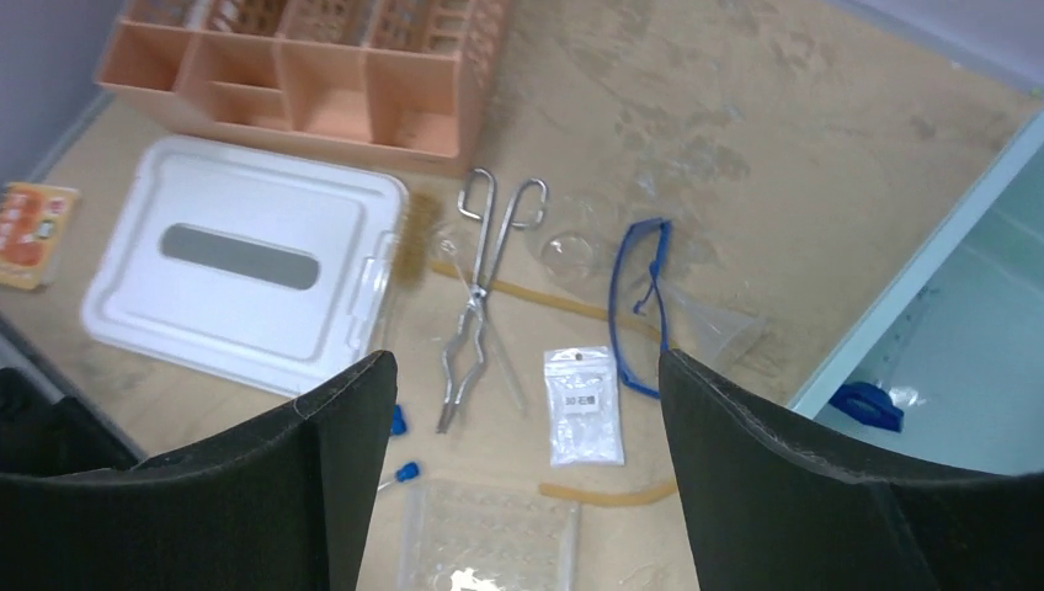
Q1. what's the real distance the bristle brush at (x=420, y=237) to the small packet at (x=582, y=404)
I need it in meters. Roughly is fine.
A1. Approx. 0.21 m.

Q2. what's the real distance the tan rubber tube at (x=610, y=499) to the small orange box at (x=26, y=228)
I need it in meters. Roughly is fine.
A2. Approx. 0.64 m.

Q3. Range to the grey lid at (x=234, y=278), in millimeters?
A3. Approx. 491 mm.

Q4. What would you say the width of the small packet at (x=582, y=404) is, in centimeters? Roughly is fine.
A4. Approx. 6 cm.

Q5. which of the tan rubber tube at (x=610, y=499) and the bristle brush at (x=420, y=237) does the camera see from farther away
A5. The bristle brush.

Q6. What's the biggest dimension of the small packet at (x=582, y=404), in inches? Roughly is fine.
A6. Approx. 4 in.

